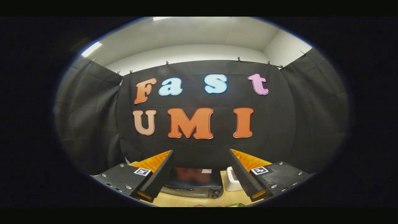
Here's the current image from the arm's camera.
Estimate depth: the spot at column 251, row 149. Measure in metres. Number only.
0.741
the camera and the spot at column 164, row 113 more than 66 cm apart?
yes
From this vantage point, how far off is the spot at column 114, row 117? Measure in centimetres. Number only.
90.1
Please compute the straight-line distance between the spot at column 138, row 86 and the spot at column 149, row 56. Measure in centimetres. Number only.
150.7
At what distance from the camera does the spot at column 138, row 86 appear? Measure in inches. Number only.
35.6
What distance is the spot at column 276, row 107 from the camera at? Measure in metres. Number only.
0.767
